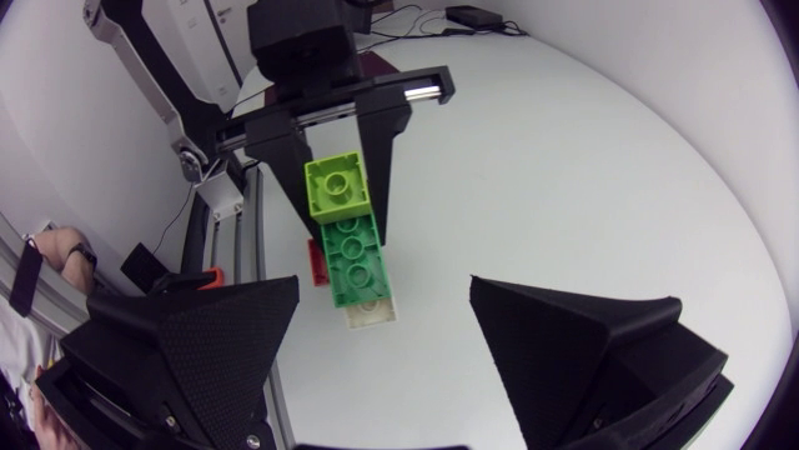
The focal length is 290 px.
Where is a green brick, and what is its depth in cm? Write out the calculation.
Location: (340, 201)
Edges: (328, 157), (343, 219)
Span in the image = sqrt((343 - 328)^2 + (219 - 157)^2) = 64 px
Real span: about 3.6 cm
Distance from the camera = focal length * real span / span in the image = 290 * 3.6 / 64 = 16.3 cm
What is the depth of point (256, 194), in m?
0.402
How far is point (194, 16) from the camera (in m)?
1.578
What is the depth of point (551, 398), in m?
0.051
